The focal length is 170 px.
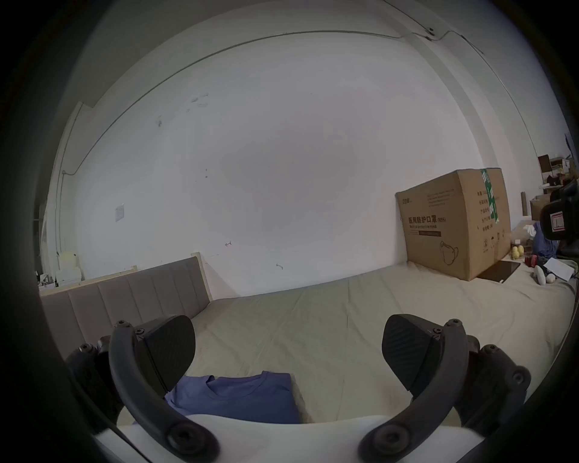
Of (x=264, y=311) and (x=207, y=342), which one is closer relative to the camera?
(x=207, y=342)

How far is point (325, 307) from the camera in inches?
28.75

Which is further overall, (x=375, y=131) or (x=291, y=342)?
(x=375, y=131)

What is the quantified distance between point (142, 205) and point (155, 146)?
610mm

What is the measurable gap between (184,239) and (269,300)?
830mm

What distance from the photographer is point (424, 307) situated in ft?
1.525

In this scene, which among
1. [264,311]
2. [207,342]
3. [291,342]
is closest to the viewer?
[291,342]

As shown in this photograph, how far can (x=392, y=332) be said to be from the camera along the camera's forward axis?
7.2 cm

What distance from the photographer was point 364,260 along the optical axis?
109.4 centimetres

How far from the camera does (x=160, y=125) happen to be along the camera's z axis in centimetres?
121.6

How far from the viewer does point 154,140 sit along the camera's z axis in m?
1.221

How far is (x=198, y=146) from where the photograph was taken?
3.865 feet

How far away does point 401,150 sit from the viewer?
3.433ft

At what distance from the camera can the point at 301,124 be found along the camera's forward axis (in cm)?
111.1

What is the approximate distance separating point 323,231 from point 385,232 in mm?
445

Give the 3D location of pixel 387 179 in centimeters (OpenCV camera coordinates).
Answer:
(70.2, -37.9, 106.8)

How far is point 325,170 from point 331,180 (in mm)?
82

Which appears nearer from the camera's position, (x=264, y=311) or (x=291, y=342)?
(x=291, y=342)

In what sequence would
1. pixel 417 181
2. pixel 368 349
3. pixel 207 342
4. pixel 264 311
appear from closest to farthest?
pixel 368 349 → pixel 207 342 → pixel 264 311 → pixel 417 181

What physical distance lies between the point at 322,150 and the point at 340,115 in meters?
0.365

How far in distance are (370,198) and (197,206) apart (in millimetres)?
1272

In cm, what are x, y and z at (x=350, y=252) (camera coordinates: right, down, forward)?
(41.1, 14.0, 110.2)

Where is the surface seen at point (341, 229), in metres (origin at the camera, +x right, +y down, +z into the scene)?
(0.341, -0.019, 1.105)
